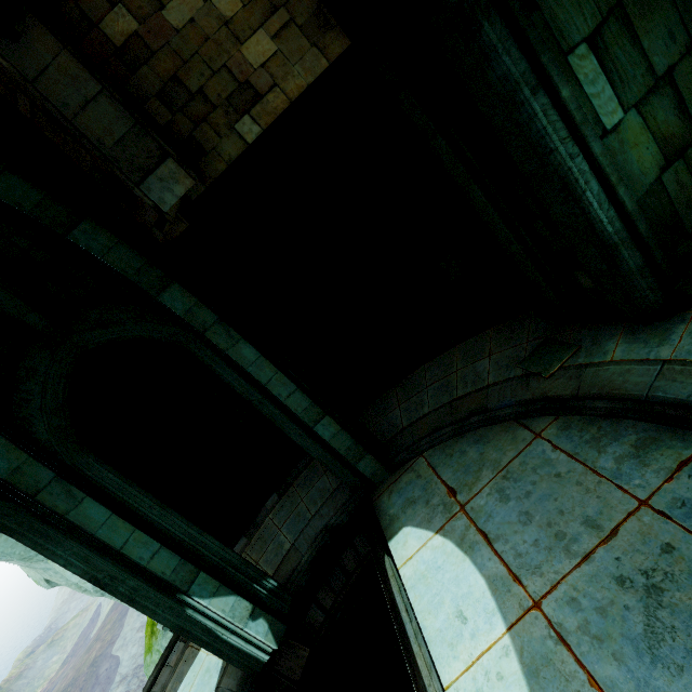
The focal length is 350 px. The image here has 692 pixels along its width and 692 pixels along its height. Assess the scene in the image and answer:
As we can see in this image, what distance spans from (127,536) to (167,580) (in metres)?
0.92

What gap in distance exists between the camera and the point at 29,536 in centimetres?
471

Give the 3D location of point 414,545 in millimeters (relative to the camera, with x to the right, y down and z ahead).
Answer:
(1084, 3151, 5465)

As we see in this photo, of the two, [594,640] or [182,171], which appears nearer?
[594,640]

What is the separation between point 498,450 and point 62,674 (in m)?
70.9

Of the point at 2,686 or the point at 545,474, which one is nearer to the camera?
the point at 545,474

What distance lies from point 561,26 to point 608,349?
4438 mm

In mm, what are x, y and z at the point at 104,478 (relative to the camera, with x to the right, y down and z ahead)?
(-3776, 2070, 5406)

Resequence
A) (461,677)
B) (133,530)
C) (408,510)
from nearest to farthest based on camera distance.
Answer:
(461,677) < (133,530) < (408,510)

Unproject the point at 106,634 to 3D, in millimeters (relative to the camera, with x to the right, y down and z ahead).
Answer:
(-29807, 35863, 43062)

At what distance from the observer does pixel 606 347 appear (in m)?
5.52

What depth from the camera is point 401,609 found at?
504 cm

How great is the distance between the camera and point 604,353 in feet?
17.9

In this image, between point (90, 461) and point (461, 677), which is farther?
point (90, 461)

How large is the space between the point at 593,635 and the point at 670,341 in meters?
3.87

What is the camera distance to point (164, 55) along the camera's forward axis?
16.8 feet

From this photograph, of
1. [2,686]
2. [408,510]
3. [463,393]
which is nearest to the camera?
[408,510]

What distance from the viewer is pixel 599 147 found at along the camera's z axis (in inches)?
172

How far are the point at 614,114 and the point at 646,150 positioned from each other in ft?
2.38

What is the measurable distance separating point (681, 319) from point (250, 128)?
7.04 m

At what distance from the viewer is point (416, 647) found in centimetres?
452

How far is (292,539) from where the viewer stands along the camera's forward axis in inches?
310

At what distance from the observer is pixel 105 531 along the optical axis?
504cm
